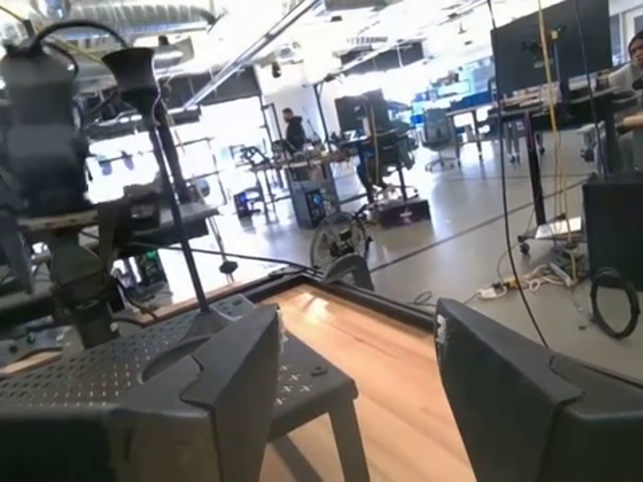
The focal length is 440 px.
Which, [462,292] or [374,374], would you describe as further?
[462,292]

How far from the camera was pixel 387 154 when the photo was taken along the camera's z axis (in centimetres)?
484.3

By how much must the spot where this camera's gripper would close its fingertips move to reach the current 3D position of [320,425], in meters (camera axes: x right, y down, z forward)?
(-0.011, 0.158, 0.309)

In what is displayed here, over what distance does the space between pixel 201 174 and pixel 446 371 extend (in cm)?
502.8

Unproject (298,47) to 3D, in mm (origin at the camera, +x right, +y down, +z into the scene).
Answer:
(-275, -2261, 5086)

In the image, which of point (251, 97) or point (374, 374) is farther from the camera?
point (251, 97)

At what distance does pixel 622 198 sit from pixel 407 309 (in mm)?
2147

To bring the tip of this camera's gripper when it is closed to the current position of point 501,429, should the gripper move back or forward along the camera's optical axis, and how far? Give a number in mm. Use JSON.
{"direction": "back", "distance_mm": 33}

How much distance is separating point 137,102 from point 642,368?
210.6cm

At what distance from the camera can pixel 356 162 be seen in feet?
16.246

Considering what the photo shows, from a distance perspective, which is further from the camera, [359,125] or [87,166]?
[359,125]

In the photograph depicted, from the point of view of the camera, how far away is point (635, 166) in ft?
8.452

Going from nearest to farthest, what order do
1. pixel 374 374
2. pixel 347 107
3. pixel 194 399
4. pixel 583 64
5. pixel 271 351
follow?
pixel 194 399 → pixel 271 351 → pixel 374 374 → pixel 583 64 → pixel 347 107

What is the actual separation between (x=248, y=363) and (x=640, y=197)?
8.506 feet

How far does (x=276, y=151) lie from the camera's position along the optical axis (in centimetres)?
504.5

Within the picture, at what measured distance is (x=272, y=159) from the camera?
5.034m

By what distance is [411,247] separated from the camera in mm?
3953

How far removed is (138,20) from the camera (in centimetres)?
416.2

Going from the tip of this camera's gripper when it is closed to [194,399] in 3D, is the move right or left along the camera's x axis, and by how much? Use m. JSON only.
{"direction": "left", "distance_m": 0.028}

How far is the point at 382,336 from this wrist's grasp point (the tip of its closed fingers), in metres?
0.472

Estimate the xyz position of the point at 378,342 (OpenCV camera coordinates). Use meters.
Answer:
(0.072, 0.128, 0.550)

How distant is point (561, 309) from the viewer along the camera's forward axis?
231.8 cm

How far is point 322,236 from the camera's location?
3202 millimetres

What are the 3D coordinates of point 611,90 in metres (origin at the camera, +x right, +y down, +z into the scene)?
(1.756, -0.912, 2.620)

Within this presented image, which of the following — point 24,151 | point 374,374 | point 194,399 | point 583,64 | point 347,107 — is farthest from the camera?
point 347,107

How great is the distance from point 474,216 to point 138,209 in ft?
14.374

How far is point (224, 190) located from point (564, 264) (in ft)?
11.684
